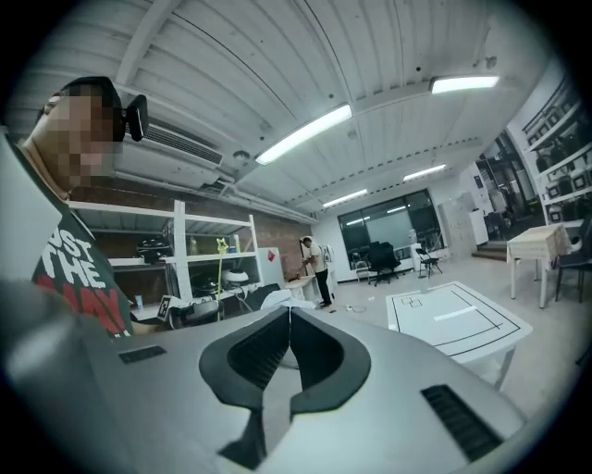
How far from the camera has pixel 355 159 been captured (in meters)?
2.560

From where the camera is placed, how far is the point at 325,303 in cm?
320.6

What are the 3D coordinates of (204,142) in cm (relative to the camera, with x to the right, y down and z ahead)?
(-118.3, -126.5, 147.0)

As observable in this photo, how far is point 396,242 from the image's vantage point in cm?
449.4

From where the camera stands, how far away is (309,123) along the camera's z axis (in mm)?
1214

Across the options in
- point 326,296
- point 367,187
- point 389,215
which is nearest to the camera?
point 326,296

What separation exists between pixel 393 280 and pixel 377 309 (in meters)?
1.952

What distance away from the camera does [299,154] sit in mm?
2194

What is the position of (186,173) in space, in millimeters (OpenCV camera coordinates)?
(-1443, -852, 1518)

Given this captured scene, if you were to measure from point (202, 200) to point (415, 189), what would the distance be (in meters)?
6.391

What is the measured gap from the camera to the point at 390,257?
3.975 m

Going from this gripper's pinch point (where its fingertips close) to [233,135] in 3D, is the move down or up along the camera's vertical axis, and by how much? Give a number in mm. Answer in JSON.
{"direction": "up", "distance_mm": 1394}

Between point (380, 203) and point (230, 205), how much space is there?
17.084ft

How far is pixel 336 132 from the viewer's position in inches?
71.22

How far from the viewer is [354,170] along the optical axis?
9.782 feet

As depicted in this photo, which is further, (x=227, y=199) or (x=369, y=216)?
(x=369, y=216)

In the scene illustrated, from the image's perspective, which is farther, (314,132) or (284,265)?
(284,265)

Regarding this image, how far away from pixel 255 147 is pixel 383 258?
14.723 ft

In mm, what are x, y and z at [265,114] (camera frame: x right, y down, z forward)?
(-339, -1459, 1333)

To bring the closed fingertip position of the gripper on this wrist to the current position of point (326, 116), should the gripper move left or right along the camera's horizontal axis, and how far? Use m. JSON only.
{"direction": "right", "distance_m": 0.335}

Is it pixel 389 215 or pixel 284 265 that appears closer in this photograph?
pixel 284 265

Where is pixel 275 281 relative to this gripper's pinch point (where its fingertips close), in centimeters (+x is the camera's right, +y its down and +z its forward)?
(-29.1, 68.2, 209.5)

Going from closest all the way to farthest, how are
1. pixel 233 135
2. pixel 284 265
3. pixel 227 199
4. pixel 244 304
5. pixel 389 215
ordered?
1. pixel 233 135
2. pixel 244 304
3. pixel 227 199
4. pixel 284 265
5. pixel 389 215

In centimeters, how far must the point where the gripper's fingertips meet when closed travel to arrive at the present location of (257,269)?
190.6

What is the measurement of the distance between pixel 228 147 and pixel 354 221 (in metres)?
4.969

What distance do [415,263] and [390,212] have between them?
2110mm

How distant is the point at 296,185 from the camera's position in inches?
128.54
